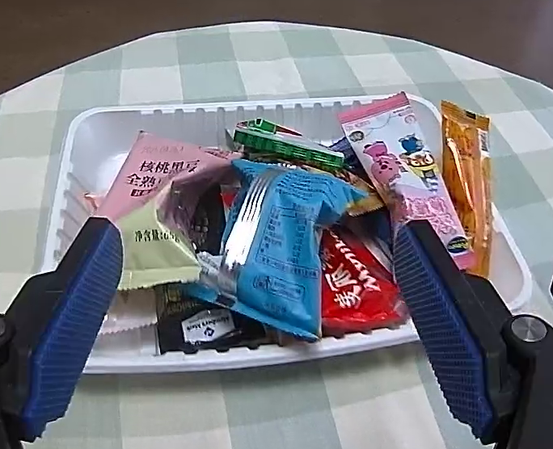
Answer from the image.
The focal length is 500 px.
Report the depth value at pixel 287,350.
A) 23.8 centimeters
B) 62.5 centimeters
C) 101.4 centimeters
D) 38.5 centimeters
A

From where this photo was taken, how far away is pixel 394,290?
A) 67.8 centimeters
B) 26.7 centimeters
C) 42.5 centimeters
B

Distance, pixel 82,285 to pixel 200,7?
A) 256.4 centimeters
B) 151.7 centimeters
B

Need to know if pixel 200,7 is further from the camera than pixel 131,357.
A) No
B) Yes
B

